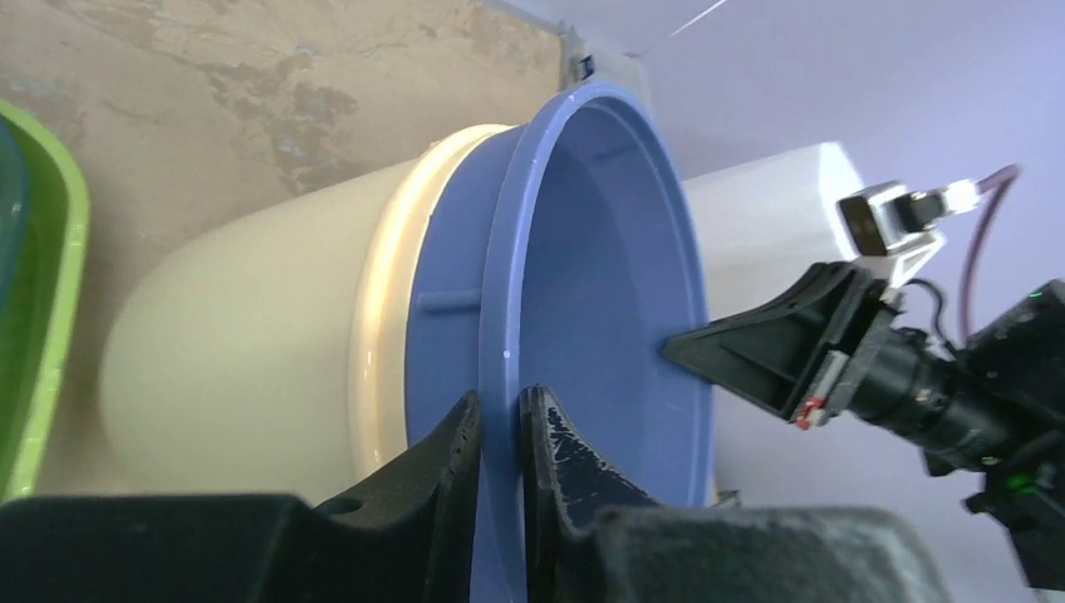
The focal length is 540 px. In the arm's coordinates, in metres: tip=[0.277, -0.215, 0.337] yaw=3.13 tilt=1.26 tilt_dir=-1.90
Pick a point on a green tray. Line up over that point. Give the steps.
Green tray: pixel (45, 282)
Spot straight below the gripper: (205, 442)
Offset right in the picture ~ -0.103 m
Offset up in the picture ~ 0.077 m
Picture right, in the arm's axes = (cos(yaw), sin(yaw)) = (cos(3.13), sin(3.13)) = (-1.000, 0.012)
Picture up, in the arm's axes = (-sin(yaw), cos(yaw)) = (-0.012, -1.000)
Move = offset right * picture right + offset up * picture up = -0.103 * (-1.000, 0.012) + 0.077 * (-0.012, -1.000) = (0.102, -0.078) m
Goal = tip + move = (0.277, -0.215) + (0.102, -0.078) = (0.379, -0.293) m
Distance to move = sqrt(0.102**2 + (-0.078)**2) = 0.128 m
Lined up before moving (within 0.02 m)? 0.128 >= 0.02, so no
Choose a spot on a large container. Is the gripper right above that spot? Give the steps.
Large container: pixel (549, 288)
Spot straight below the gripper: (205, 442)
Offset right in the picture ~ 0.112 m
Offset up in the picture ~ 0.083 m
Picture right, in the arm's axes = (cos(yaw), sin(yaw)) = (cos(3.13), sin(3.13)) = (-1.000, 0.012)
Picture up, in the arm's axes = (-sin(yaw), cos(yaw)) = (-0.012, -1.000)
Move = offset right * picture right + offset up * picture up = 0.112 * (-1.000, 0.012) + 0.083 * (-0.012, -1.000) = (-0.113, -0.082) m
Goal = tip + move = (0.277, -0.215) + (-0.113, -0.082) = (0.164, -0.297) m
Distance to move = sqrt((-0.113)**2 + (-0.082)**2) = 0.140 m
Lined up (within 0.02 m)? 0.140 >= 0.02, so no
